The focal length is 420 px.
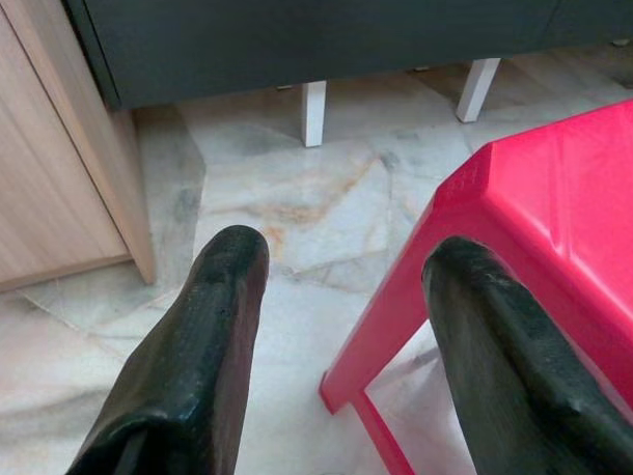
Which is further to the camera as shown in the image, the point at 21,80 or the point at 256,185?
the point at 256,185

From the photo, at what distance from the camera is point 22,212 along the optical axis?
52.3 cm

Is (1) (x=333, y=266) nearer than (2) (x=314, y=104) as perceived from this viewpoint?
Yes

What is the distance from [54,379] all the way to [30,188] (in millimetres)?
292

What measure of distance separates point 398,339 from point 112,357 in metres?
0.471

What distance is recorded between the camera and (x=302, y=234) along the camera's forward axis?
31.67 inches

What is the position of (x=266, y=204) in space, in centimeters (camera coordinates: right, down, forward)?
(-10.0, -6.6, 84.8)

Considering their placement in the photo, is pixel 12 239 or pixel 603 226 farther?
pixel 12 239

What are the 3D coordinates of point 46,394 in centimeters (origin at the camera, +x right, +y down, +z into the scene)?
(-38.6, 22.5, 60.2)

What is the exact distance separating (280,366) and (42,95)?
0.457 metres

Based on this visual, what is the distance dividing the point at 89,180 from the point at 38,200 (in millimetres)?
67

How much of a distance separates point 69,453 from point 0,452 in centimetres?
8.7

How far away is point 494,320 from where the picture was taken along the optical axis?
0.068 m

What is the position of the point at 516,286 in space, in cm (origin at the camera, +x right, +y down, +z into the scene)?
(3.6, 0.9, 7.7)

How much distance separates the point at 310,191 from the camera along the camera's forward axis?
0.878 meters

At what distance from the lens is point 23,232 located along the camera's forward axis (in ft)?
1.801

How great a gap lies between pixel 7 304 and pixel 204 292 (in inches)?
30.73

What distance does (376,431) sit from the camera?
47.8 centimetres

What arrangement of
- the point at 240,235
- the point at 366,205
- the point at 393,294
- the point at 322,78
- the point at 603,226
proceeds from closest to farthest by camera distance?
the point at 240,235, the point at 603,226, the point at 393,294, the point at 322,78, the point at 366,205

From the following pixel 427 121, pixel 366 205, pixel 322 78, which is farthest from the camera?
pixel 427 121

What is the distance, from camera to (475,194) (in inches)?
9.95

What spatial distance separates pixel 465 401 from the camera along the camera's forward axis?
0.084m

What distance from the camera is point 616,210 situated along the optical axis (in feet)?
0.783
